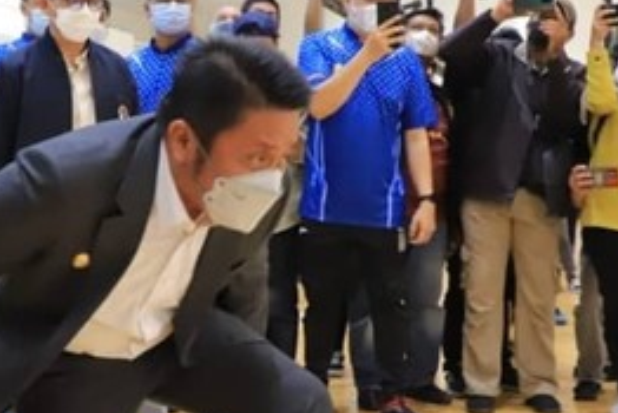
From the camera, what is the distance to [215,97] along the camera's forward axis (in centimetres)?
159

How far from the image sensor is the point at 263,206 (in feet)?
5.41

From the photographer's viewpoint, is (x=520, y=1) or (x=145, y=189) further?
(x=520, y=1)

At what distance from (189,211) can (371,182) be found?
6.51 ft

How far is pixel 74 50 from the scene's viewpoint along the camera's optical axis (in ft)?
10.5

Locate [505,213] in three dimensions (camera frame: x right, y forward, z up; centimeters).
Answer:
(74, 407, -3)

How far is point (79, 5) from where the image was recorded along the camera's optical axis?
10.2ft

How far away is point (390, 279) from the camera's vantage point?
3657 mm

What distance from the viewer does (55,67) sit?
319 centimetres

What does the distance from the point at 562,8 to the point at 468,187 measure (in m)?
0.78

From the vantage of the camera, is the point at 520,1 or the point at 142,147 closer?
the point at 142,147

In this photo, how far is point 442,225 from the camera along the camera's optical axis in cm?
415

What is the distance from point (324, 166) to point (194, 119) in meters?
2.04

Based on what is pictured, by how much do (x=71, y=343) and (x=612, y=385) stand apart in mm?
3432

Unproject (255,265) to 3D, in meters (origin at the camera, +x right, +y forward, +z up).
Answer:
(-0.17, 3.32, -0.19)

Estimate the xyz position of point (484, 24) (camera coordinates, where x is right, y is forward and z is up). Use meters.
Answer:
(0.63, 3.89, 0.66)

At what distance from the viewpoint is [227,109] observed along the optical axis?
1583 mm

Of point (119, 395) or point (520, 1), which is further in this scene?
point (520, 1)

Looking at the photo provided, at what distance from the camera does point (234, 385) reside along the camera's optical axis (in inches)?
70.9

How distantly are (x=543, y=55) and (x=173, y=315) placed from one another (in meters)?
2.72

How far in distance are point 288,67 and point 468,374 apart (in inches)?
107
